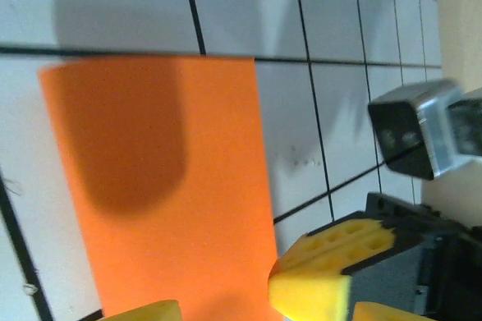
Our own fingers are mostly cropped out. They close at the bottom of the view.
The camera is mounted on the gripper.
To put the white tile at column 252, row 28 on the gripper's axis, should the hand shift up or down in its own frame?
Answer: It's up in the gripper's frame.
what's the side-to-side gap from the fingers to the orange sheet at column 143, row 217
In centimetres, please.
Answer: Maybe 4.9 centimetres left.
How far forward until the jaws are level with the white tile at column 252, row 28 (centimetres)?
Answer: Looks like 15.0 centimetres.
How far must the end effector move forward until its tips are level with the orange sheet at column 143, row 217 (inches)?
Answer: Roughly 1.7 inches.
